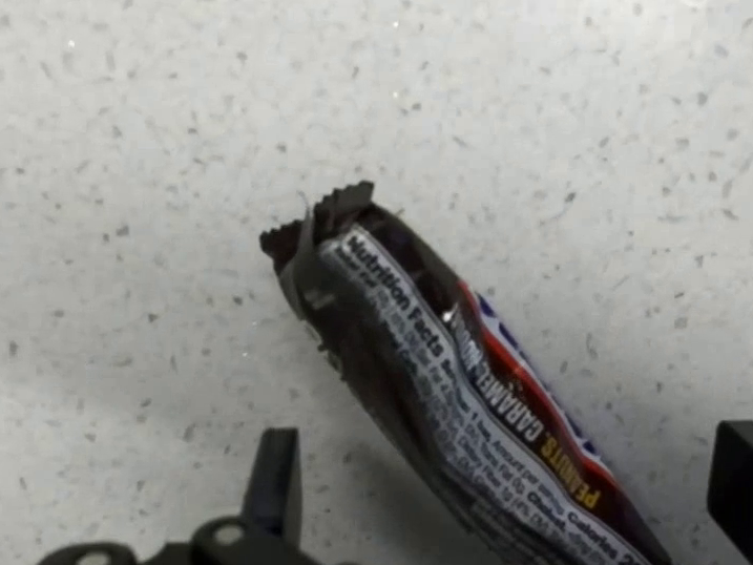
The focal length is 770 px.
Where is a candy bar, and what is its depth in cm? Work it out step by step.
Pixel: (464, 404)
Opposite edges: (409, 464), (534, 368)
Span in the image = sqrt((534 - 409)**2 + (464 - 368)**2) = 158 px
True span ~ 3.7 cm
Distance from the camera = focal length * true span / span in the image = 770 * 3.7 / 158 = 18.0 cm
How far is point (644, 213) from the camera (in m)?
0.178
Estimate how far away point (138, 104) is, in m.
0.173
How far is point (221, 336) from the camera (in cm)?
18.8
